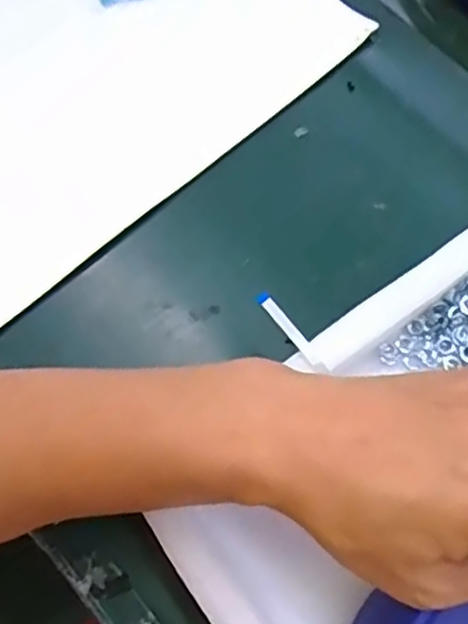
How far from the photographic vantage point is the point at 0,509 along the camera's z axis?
1.053 feet

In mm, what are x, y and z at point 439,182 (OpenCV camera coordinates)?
(134, -85, 447)

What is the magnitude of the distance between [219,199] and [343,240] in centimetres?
8.3

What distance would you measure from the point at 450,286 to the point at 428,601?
176mm

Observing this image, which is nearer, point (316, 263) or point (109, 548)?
point (109, 548)

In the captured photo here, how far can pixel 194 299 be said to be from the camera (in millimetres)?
415

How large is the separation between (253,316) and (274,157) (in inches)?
4.51

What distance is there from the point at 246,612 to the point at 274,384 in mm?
116

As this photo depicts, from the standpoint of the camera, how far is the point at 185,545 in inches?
12.82

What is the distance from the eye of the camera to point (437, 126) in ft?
1.533

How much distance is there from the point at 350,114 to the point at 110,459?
296 mm

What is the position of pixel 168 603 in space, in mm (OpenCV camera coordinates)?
(-34, 150, 346)

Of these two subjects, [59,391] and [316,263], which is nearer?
[59,391]

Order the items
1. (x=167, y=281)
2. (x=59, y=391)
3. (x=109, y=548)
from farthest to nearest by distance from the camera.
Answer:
(x=167, y=281) > (x=109, y=548) > (x=59, y=391)

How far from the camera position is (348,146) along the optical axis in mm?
460

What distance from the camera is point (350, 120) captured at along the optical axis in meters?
0.467

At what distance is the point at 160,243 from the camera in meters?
0.425

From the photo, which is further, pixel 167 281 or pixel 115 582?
pixel 167 281

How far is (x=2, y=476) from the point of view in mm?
320

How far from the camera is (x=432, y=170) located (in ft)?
1.482

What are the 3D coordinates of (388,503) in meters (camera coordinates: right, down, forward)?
(0.056, 0.070, 0.247)

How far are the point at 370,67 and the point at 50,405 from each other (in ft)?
1.071

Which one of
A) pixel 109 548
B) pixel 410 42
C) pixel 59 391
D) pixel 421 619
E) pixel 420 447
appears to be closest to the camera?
pixel 420 447
